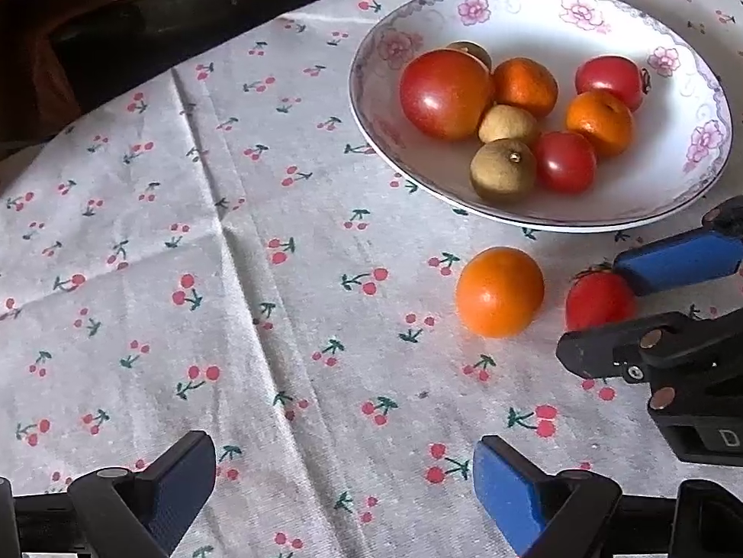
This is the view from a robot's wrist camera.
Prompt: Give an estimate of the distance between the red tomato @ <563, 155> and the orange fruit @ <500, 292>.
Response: 7.3 cm

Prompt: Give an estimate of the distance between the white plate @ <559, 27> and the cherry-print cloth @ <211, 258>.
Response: 22.9 cm

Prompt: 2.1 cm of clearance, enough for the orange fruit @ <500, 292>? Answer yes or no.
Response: no

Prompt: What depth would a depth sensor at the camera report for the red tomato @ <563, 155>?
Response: 21.7 cm

